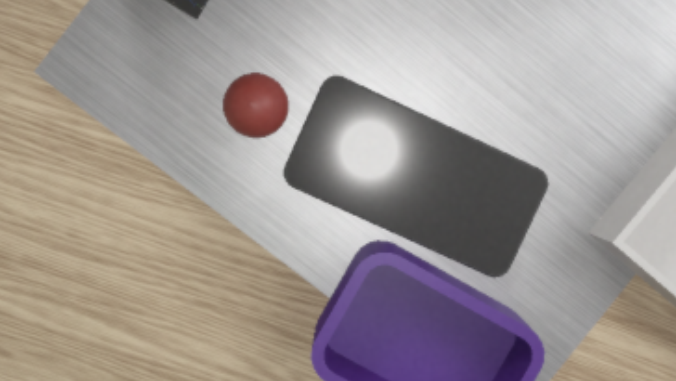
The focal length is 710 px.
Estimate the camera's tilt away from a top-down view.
4°
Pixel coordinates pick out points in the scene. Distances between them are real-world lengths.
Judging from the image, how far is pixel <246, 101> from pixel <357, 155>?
2.9 inches
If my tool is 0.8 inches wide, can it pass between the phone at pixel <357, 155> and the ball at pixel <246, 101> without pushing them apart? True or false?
false
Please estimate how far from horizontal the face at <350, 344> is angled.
1°
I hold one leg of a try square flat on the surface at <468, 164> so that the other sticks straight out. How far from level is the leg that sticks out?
90°
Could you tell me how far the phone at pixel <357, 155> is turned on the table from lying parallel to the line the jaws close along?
24°
